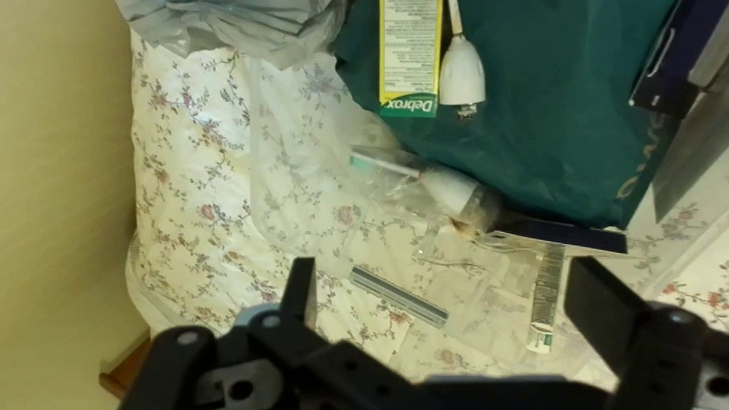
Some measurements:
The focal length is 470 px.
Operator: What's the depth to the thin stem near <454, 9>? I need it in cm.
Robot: Depth: 33.7 centimeters.
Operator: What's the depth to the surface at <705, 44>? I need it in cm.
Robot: Depth: 33.9 centimeters.
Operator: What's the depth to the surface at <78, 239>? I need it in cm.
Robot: Depth: 127.2 centimeters.
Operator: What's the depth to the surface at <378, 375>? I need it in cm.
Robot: Depth: 8.8 centimeters.
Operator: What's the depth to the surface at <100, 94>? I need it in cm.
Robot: Depth: 106.4 centimeters.
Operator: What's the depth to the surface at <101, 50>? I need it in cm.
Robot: Depth: 100.1 centimeters.
